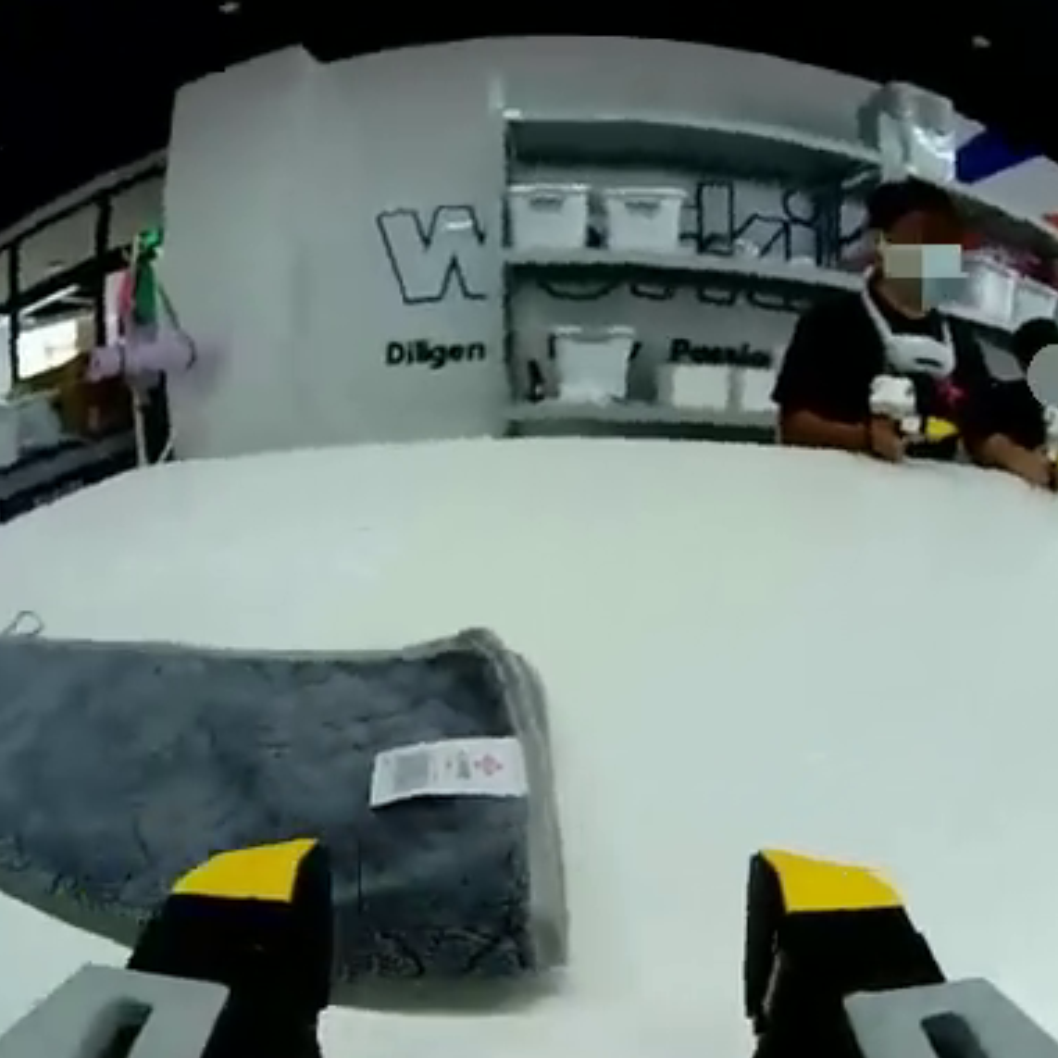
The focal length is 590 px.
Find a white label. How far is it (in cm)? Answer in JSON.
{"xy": [470, 767], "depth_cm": 18.8}
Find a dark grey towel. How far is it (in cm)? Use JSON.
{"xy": [76, 770], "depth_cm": 19.0}
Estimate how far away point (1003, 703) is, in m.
0.225
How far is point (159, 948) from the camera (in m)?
0.065
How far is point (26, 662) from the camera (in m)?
0.270
